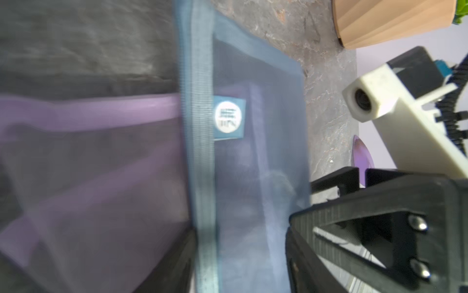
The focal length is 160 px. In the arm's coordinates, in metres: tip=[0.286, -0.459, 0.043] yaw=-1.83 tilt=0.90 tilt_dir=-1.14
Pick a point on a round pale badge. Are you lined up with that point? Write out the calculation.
Round pale badge: at (228, 114)
Where the gripper would land if it went straight down: (217, 227)
Error right in the picture ≈ 0.004 m
Error up in the picture ≈ 0.069 m
Picture right, in the arm's axes = (cos(yaw), sin(yaw)) = (cos(-1.83), sin(-1.83)) = (-0.256, -0.967)
Picture up, in the arm's axes = (-sin(yaw), cos(yaw)) = (0.967, -0.256)
Move = error right × picture right + error up × picture up = 0.004 × (-0.256, -0.967) + 0.069 × (0.967, -0.256) = (0.066, -0.022) m
Goal = tip + move = (0.286, -0.459) + (0.066, -0.022) = (0.352, -0.481) m
Distance to move = √(0.066² + (-0.022)²) = 0.070 m
Lined up (within 0.02 m)? 0.070 ≥ 0.02, so no
